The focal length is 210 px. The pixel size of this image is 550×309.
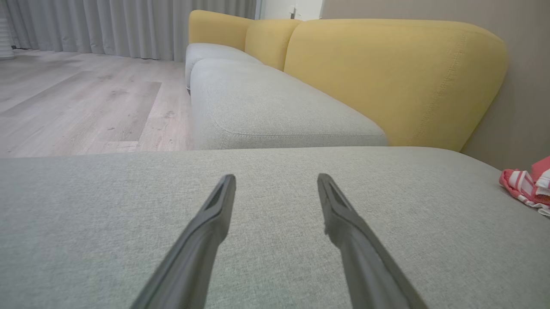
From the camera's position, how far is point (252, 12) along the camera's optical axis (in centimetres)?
306.2

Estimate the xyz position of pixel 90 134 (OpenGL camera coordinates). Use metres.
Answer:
(-0.880, 0.139, -0.973)

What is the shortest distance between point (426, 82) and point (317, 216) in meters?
0.632

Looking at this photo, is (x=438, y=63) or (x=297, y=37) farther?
(x=297, y=37)

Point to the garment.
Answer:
(526,186)

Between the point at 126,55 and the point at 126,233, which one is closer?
the point at 126,233

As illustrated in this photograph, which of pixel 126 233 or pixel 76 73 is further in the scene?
pixel 76 73

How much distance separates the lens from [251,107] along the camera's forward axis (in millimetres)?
557

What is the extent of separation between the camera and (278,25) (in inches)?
61.95

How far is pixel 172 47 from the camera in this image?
9.614 ft

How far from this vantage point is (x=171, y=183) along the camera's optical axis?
0.723 feet

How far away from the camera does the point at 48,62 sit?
6.504 feet

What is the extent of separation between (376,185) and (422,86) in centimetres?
52.0

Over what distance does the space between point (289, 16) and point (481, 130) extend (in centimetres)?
200.5

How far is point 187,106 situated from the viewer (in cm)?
148.4

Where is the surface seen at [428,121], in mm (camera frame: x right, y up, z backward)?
(467, 129, -623)

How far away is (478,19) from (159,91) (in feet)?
6.356

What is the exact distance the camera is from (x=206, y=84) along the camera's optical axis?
782mm
